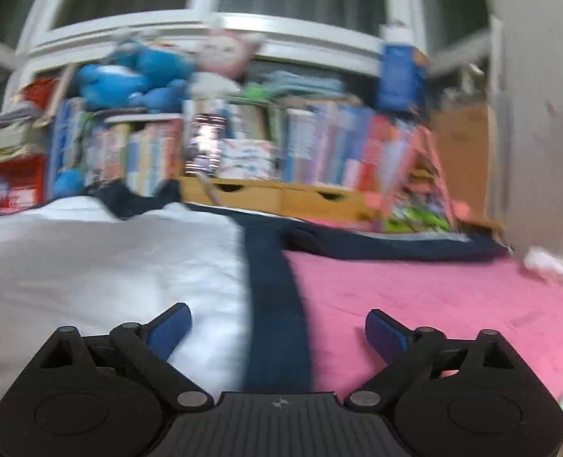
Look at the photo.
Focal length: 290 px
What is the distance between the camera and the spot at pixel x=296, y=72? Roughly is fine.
I'd say 831 millimetres.
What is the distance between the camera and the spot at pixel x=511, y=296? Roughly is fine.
I'd say 231 millimetres.
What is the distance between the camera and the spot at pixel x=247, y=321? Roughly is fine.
I'd say 147 millimetres.
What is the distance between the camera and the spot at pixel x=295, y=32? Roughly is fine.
I'd say 778 millimetres.
